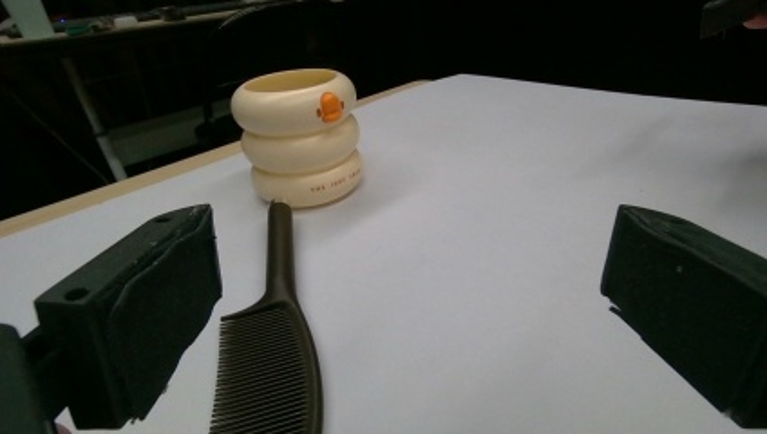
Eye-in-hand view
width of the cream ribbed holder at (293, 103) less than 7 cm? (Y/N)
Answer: N
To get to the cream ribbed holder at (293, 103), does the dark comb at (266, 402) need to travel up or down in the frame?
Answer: up
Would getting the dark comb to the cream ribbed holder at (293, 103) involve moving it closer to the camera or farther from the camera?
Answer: farther
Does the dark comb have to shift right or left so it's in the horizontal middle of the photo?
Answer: right
